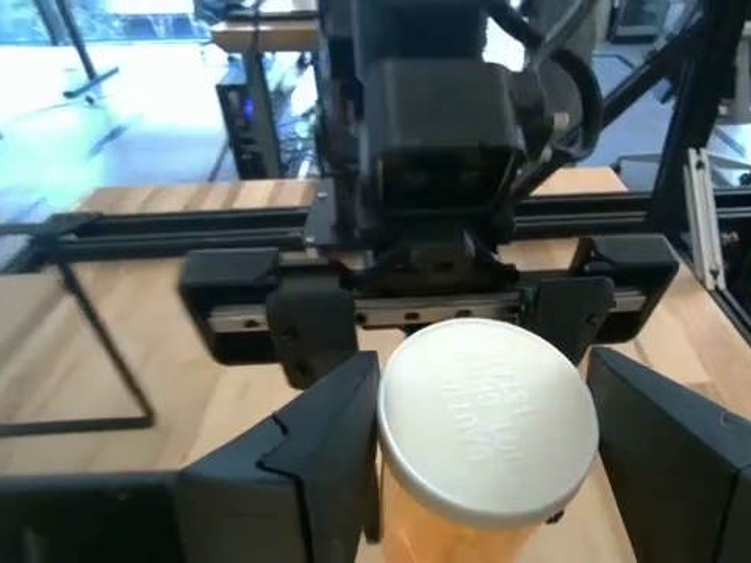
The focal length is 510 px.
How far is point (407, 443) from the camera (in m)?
0.092
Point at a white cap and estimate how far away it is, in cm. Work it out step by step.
Position in the image: (479, 415)
Endpoints: (379, 423), (596, 423)
Size in pixels = 596 - 379 = 217 px
Physical size ≈ 4.1 cm
Distance from the camera = focal length * physical size / size in pixels = 510 * 4.1 / 217 = 9.6 cm
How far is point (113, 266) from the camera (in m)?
0.569
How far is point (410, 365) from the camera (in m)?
0.104
